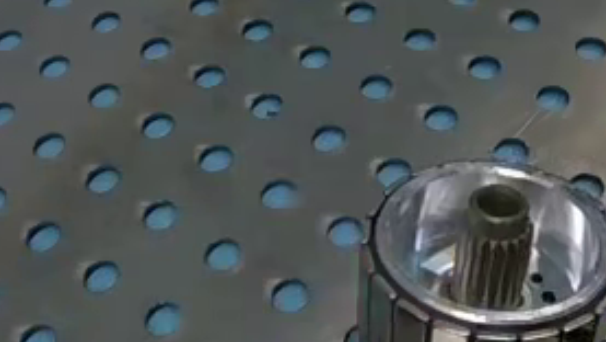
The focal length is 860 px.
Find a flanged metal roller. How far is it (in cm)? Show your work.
Location: (495, 264)
Edges: (361, 261), (604, 334)
Size in pixels = √((604 − 361)² + (334 − 261)²) = 254 px
Physical size ≈ 3.4 cm
Distance = focal length × physical size ÷ size in pixels = 860 × 3.4 ÷ 254 = 11.5 cm
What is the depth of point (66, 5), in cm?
19.5
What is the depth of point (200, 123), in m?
0.171
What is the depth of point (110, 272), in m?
0.152
